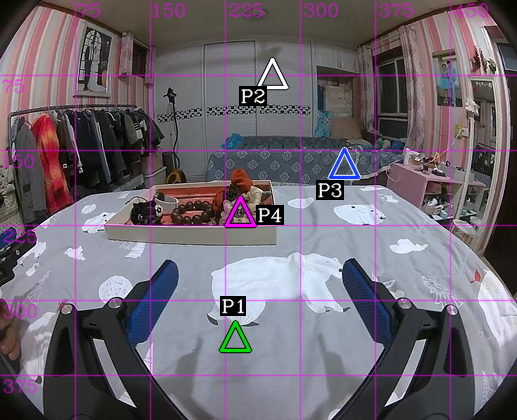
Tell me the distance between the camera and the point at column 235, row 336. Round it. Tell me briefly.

The depth is 16 centimeters.

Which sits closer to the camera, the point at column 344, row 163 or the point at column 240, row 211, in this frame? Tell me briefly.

The point at column 240, row 211, I think.

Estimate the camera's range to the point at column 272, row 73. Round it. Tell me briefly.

I'd say 294 centimeters.

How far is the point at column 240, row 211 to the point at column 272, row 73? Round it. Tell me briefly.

About 350 centimeters.

